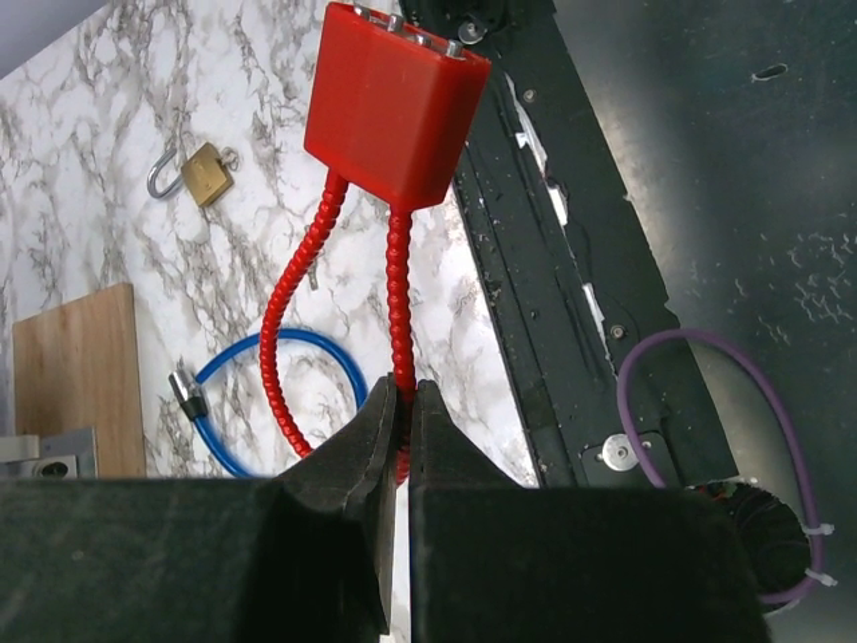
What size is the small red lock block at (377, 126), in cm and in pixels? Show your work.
True span: about 3.2 cm
Opposite edges: (357, 184), (413, 27)
Span in pixels = sqrt((413 - 357)^2 + (184 - 27)^2) = 167 px
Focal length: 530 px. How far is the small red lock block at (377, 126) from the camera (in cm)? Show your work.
Depth = focal length * true span / span in pixels = 530 * 3.2 / 167 = 10.2 cm
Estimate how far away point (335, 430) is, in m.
0.54
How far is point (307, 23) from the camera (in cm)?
61.6
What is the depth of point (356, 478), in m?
0.08
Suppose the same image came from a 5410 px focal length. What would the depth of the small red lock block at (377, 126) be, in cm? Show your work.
Depth = focal length * true span / span in pixels = 5410 * 3.2 / 167 = 103.7 cm
